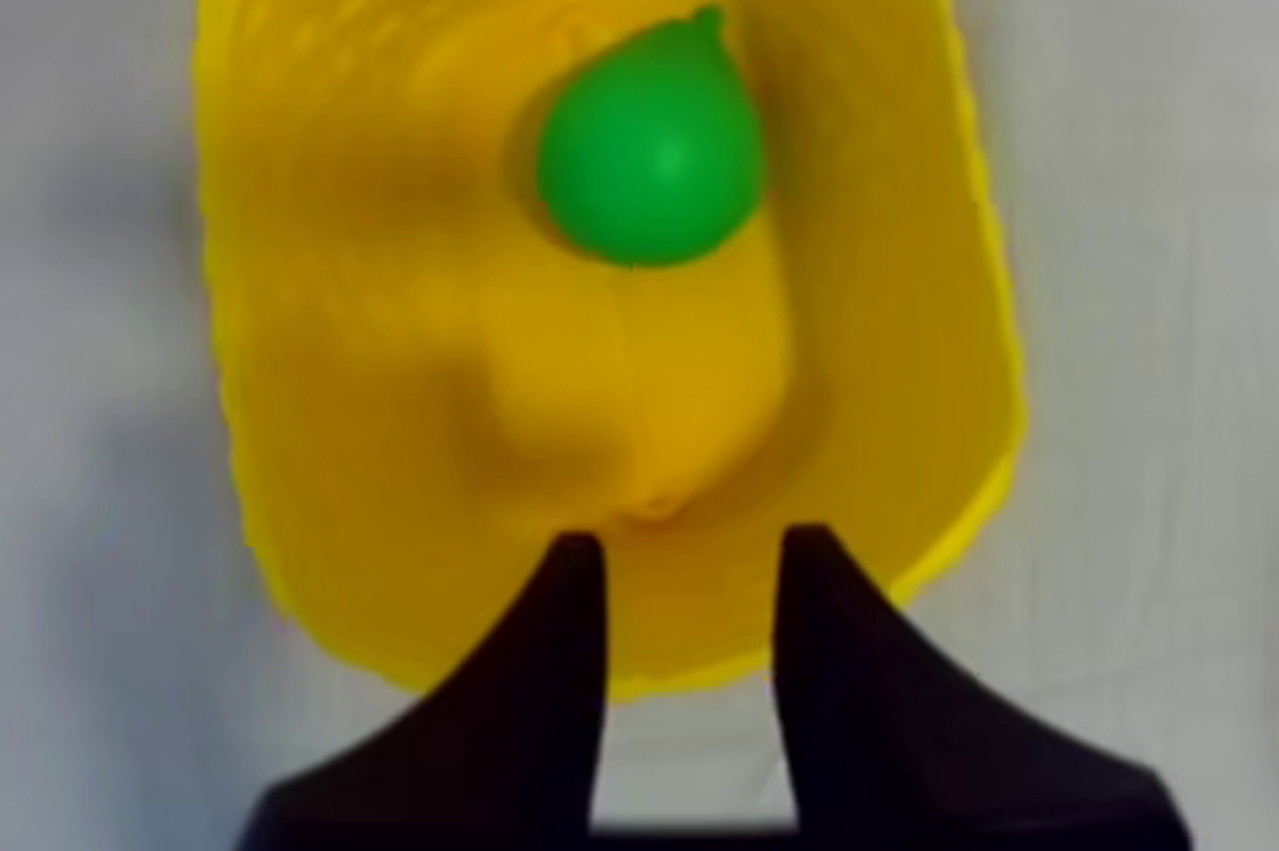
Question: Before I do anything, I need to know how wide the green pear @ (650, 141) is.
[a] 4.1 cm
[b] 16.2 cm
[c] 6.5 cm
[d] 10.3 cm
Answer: c

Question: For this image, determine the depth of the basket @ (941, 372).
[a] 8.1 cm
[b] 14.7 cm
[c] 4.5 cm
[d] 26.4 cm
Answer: d

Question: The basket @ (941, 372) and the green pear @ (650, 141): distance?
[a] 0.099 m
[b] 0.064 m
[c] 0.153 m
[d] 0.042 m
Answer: a

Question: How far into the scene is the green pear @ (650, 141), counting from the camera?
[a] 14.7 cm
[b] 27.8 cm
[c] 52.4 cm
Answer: b

